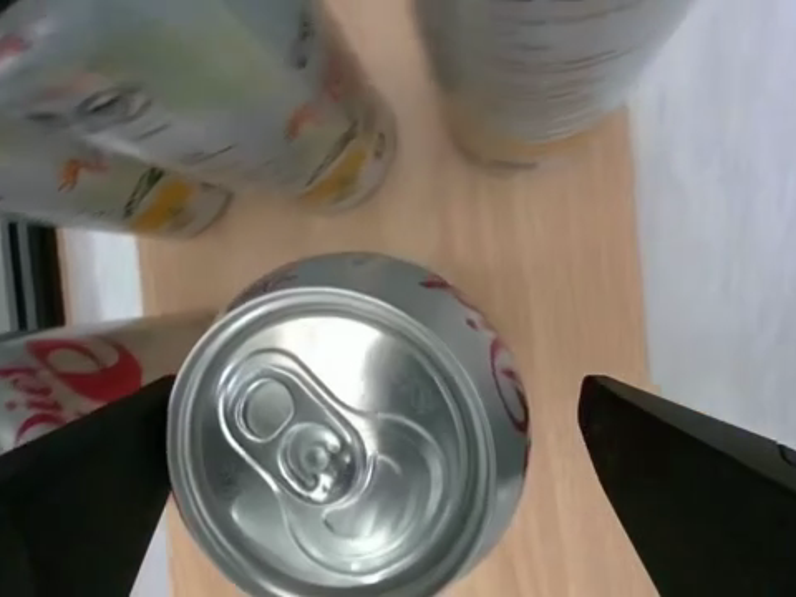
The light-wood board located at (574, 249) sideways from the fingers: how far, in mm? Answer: 74 millimetres right.
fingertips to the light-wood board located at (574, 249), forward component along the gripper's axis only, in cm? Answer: Approximately 8.4 centimetres.
